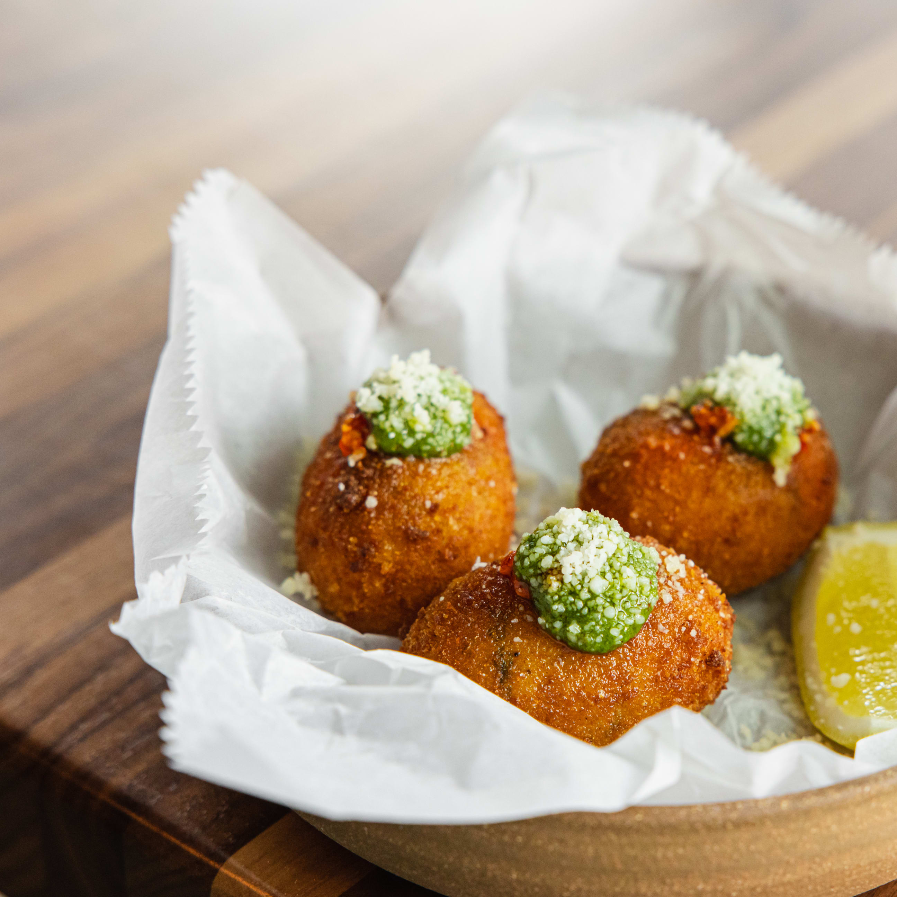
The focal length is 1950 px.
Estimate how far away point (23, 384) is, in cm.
44.8
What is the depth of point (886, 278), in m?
0.417
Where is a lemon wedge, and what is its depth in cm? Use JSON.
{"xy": [878, 634], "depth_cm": 36.6}
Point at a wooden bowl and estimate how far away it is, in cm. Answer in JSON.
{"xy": [790, 826], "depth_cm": 29.6}
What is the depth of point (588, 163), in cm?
43.8
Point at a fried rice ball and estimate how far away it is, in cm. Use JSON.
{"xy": [572, 673], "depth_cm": 33.7}
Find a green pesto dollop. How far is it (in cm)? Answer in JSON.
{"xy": [588, 580], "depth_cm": 33.1}
